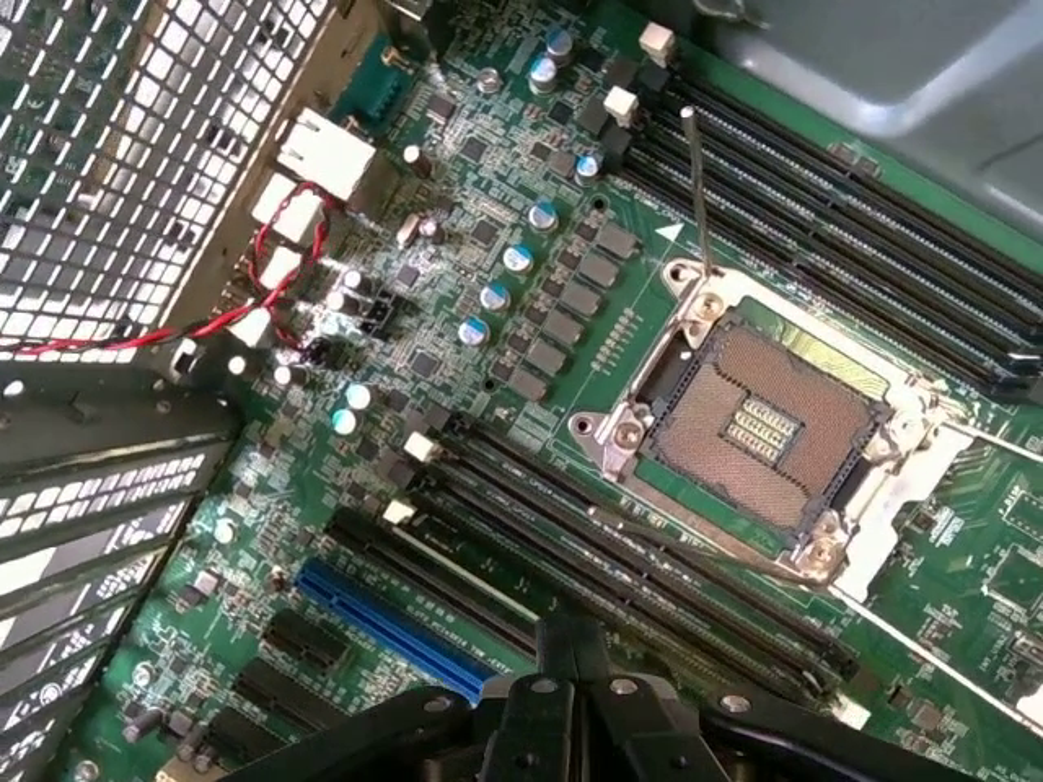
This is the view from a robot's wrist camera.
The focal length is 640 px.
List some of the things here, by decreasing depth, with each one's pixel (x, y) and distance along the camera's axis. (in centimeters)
- cylindrical capacitor: [149, 720], 21.4 cm
- black RAM slot: [232, 733], 20.9 cm
- black RAM slot: [259, 683], 20.7 cm
- green computer motherboard: [447, 471], 20.4 cm
- black RAM slot: [289, 632], 20.4 cm
- black PCIe slot: [470, 435], 20.3 cm
- blue PCIe slot: [316, 580], 20.3 cm
- cylindrical capacitor: [344, 422], 20.2 cm
- black PCIe slot: [372, 541], 20.1 cm
- cylindrical capacitor: [286, 375], 20.0 cm
- cylindrical capacitor: [473, 331], 19.7 cm
- cylindrical capacitor: [419, 163], 19.7 cm
- cylindrical capacitor: [494, 295], 19.6 cm
- cylindrical capacitor: [519, 259], 19.5 cm
- cylindrical capacitor: [431, 228], 19.4 cm
- cylindrical capacitor: [543, 217], 19.4 cm
- cylindrical capacitor: [541, 79], 19.4 cm
- cylindrical capacitor: [587, 170], 19.3 cm
- cylindrical capacitor: [559, 44], 19.2 cm
- black PCIe slot: [892, 204], 18.9 cm

